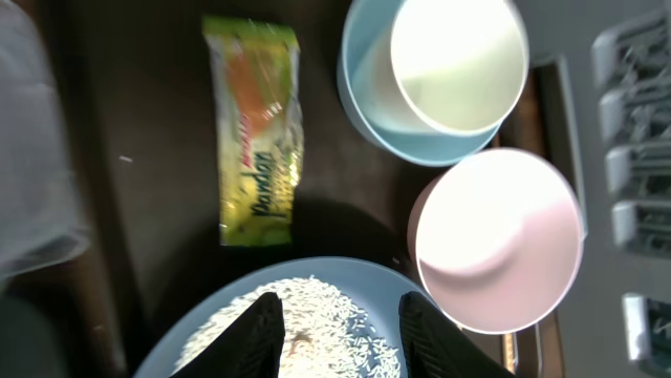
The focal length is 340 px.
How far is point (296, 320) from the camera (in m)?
0.23
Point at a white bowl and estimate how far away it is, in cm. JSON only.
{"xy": [498, 242], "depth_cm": 27.0}
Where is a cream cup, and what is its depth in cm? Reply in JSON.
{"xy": [459, 63], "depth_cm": 18.9}
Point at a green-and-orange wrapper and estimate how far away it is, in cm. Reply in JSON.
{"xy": [257, 132], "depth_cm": 20.5}
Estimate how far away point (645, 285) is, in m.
0.24
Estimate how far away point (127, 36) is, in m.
0.19
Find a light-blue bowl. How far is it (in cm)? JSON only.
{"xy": [369, 32], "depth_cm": 19.8}
